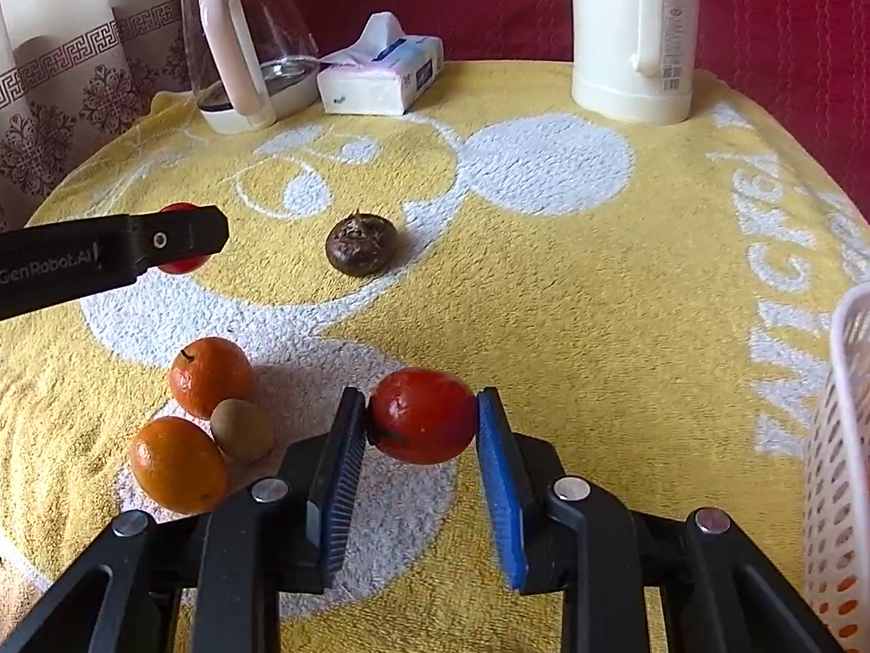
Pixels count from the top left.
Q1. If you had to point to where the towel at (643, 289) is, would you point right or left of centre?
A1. right

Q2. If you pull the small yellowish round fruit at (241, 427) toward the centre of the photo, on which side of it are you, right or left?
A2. right

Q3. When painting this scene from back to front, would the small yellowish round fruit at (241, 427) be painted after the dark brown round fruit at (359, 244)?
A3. yes

